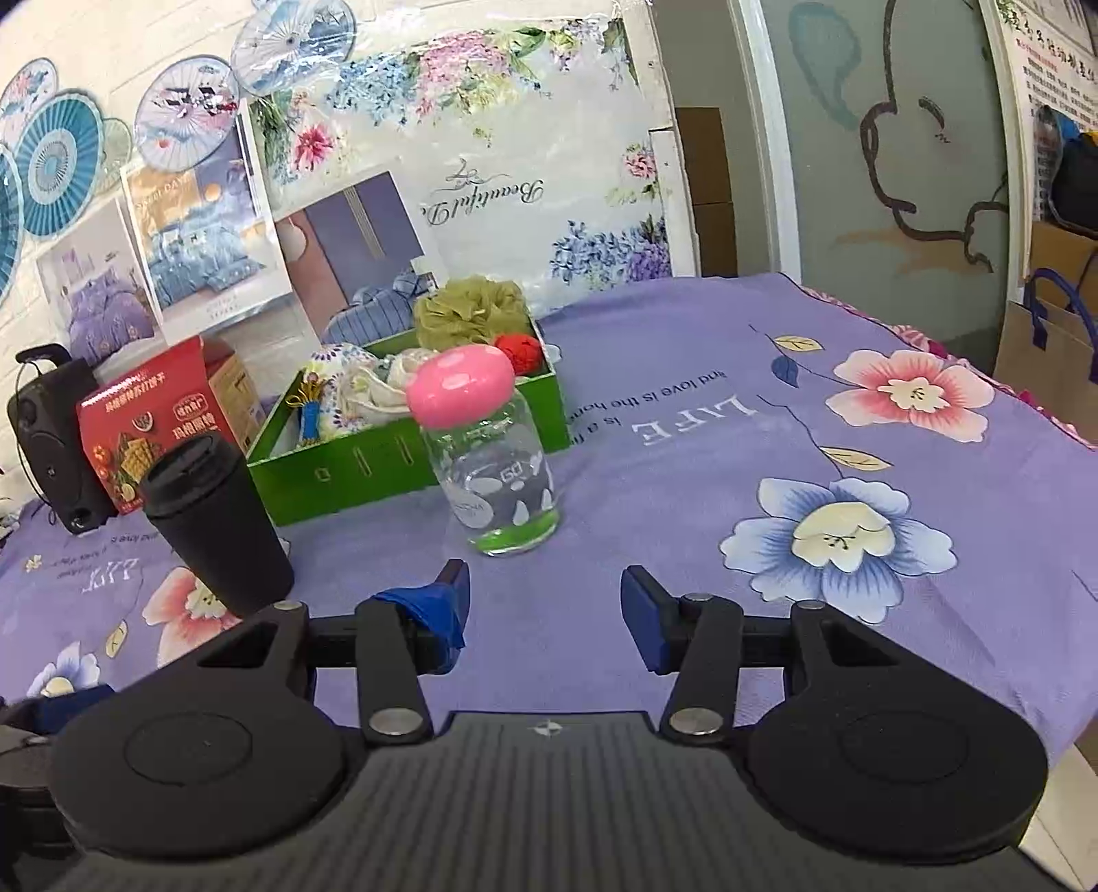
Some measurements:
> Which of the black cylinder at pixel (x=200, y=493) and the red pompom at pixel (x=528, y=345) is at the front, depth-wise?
the black cylinder
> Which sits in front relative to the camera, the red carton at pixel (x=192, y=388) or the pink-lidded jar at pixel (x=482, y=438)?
the pink-lidded jar
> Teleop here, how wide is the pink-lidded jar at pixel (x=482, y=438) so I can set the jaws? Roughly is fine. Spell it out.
seven centimetres
